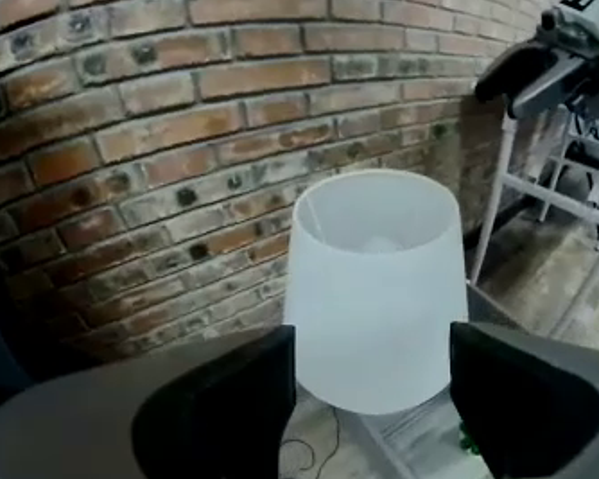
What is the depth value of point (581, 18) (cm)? 11.1 centimeters.
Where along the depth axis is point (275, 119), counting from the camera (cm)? 47.8 centimeters.
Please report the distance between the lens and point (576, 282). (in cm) 80.2 centimeters.
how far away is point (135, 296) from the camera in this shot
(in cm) 55.4 centimeters.
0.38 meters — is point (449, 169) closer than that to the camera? No.
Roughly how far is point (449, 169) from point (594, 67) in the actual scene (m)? 0.670 meters.
